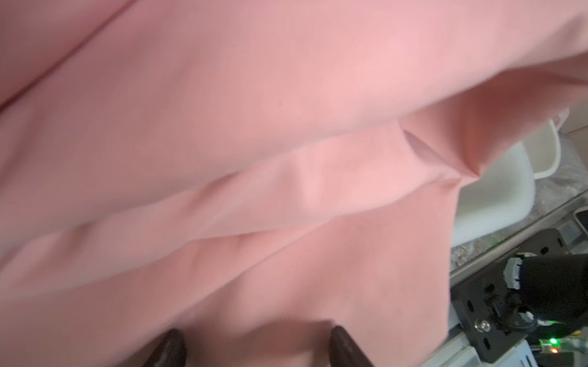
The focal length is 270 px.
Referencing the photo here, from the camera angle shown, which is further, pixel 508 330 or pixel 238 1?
pixel 508 330

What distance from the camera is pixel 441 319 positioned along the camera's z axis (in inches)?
4.56

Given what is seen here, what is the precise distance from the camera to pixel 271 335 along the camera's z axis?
9.1 centimetres

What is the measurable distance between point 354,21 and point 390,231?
0.075 metres

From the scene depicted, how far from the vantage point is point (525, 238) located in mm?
367

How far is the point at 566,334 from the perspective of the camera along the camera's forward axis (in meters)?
0.308

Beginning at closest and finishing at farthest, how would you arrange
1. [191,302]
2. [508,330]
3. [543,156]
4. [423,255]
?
[191,302]
[423,255]
[508,330]
[543,156]

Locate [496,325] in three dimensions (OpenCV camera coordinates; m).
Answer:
(0.191, 0.129, 0.288)

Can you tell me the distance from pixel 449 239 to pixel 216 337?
96 mm

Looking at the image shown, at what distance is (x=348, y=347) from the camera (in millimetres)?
83

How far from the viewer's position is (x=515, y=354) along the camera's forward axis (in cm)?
29.9

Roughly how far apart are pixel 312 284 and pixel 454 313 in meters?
0.257

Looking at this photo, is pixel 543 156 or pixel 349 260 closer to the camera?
pixel 349 260

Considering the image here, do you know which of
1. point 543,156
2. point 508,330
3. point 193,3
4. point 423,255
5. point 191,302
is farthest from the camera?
point 543,156

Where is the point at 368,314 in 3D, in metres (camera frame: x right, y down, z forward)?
(0.026, 0.045, 0.103)

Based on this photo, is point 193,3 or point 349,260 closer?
point 193,3

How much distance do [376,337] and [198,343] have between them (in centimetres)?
6.5

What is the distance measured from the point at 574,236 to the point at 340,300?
1.543ft

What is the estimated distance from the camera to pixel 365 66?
0.053m

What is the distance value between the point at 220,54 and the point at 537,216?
47.8 cm

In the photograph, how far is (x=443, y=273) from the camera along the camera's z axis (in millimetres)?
116

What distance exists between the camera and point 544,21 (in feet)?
0.205

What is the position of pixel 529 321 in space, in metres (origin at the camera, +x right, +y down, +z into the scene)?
(0.227, 0.127, 0.298)
